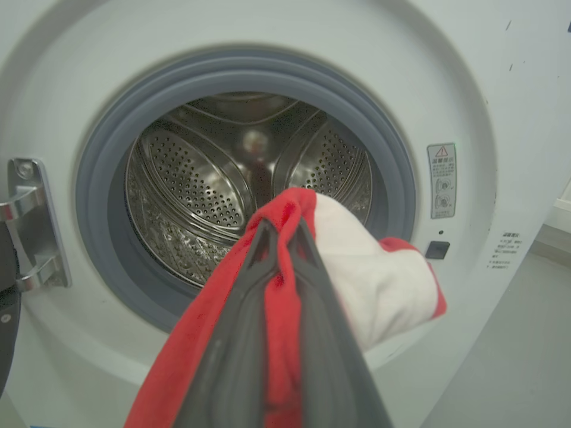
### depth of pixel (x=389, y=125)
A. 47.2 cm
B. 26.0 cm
B.

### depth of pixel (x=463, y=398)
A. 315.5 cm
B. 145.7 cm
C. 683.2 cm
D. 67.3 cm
D.

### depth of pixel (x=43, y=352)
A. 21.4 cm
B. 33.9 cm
B.

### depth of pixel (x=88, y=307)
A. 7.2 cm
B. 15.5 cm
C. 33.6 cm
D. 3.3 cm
C.

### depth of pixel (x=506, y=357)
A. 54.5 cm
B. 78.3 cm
B.

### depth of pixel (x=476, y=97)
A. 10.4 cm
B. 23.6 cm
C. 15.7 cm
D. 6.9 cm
B.

